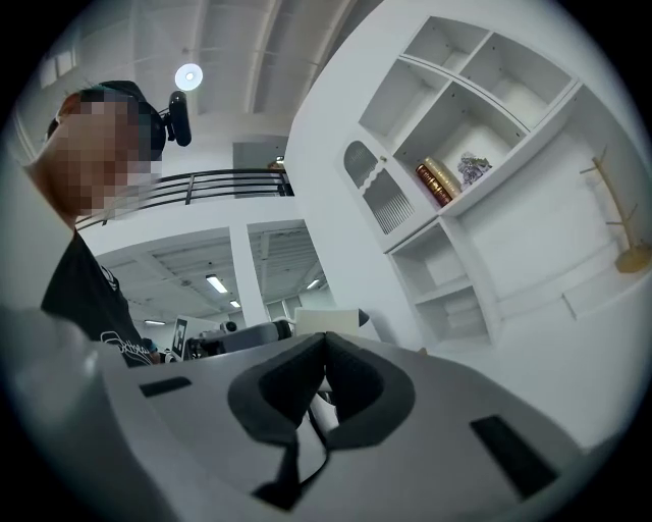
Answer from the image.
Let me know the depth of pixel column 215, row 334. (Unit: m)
~0.18 metres.

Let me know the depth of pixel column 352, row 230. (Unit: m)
~1.25 metres.

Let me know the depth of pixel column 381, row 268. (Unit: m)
~1.05 metres.

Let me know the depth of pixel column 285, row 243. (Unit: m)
~2.85 metres.

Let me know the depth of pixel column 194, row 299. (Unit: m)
~3.64 metres.

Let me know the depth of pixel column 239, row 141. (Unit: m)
~2.62 metres.

